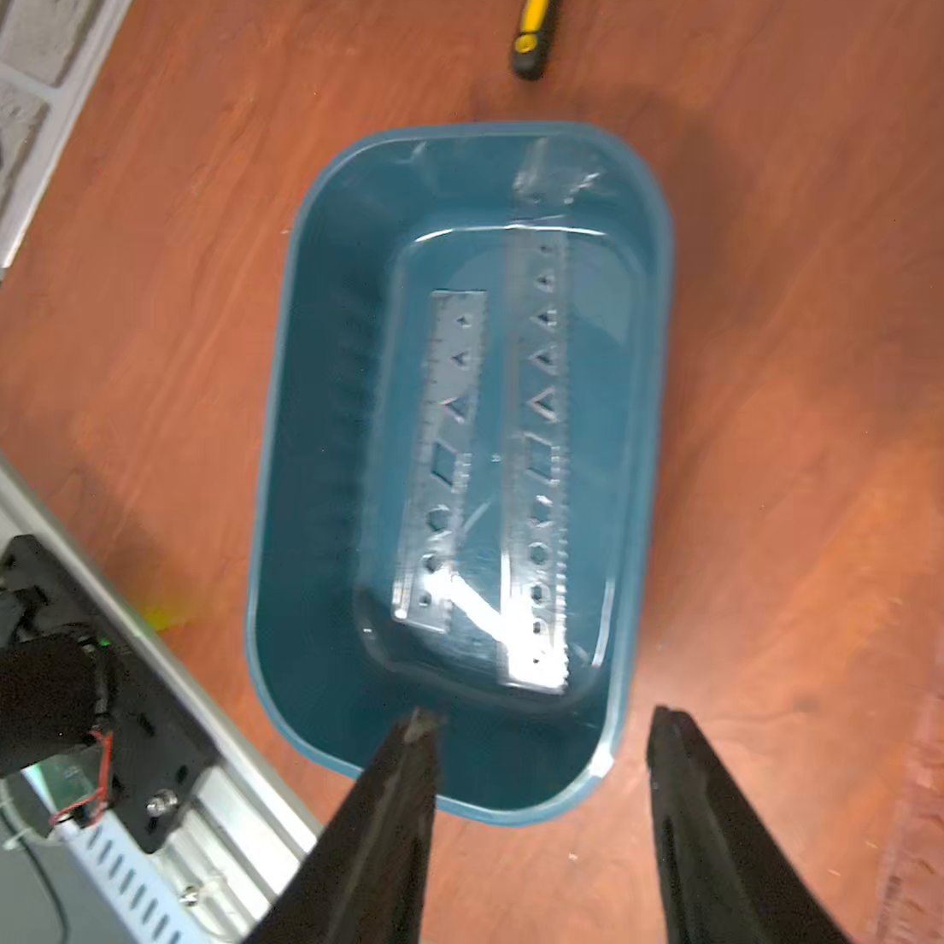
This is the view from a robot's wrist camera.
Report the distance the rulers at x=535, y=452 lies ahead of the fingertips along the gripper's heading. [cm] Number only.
17.6
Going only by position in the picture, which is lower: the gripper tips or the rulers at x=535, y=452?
the gripper tips
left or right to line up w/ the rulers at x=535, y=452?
left
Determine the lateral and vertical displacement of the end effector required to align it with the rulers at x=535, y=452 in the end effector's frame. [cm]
1.2 left; 4.3 down
